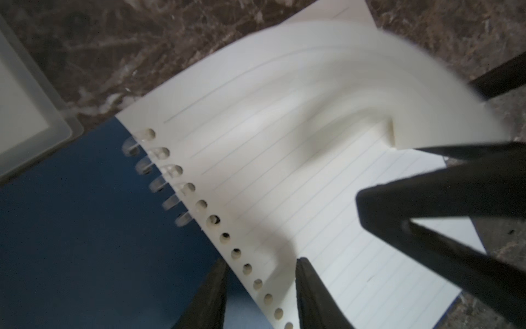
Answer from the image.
Find: distance between gripper tips and the blue cover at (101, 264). I need it in inches.
Answer: 2.9 inches
